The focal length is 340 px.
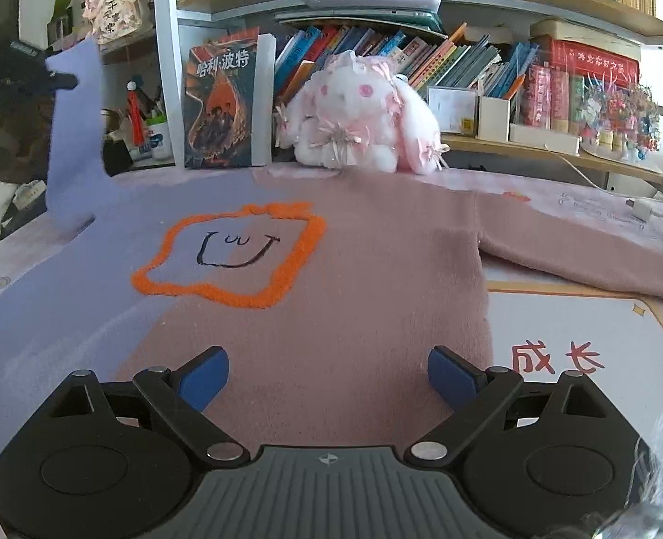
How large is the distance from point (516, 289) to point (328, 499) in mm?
225

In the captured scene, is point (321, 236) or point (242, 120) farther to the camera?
point (242, 120)

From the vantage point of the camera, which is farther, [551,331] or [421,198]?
[421,198]

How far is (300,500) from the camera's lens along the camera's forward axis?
0.147 ft

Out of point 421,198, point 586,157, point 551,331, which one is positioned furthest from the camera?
point 586,157

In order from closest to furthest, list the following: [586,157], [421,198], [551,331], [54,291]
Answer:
[551,331], [54,291], [421,198], [586,157]

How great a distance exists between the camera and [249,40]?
45.4cm

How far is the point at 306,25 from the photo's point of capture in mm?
519

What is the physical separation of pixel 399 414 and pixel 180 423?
0.351 feet

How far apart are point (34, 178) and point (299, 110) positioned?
56.1 centimetres

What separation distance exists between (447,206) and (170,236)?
27.5 centimetres

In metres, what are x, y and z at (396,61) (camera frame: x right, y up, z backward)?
(0.114, 0.360, -0.518)

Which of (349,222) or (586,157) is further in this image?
(586,157)

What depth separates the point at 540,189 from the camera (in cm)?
41.7

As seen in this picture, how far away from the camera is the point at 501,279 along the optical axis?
0.773 feet

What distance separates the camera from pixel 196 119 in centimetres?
54.2

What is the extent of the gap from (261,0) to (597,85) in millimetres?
637

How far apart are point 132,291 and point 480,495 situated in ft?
0.837

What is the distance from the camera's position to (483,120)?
0.490 meters

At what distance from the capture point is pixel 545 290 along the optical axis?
0.722 ft

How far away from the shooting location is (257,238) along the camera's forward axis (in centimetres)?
28.4

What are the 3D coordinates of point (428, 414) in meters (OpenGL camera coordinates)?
(0.044, -0.065, -0.142)

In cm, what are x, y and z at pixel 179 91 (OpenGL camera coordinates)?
(-28.1, 33.1, -54.1)
